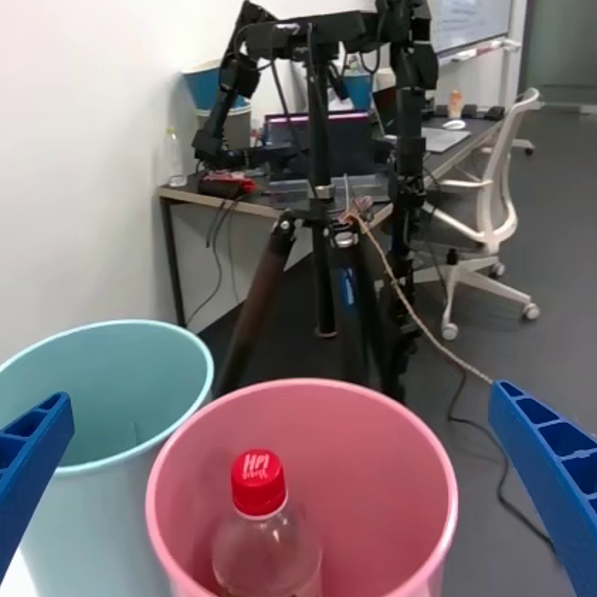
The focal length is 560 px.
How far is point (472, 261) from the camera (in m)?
2.618
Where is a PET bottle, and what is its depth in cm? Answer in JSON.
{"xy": [265, 538], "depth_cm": 31.6}
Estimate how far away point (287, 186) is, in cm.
183.7
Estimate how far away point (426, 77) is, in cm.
74.0
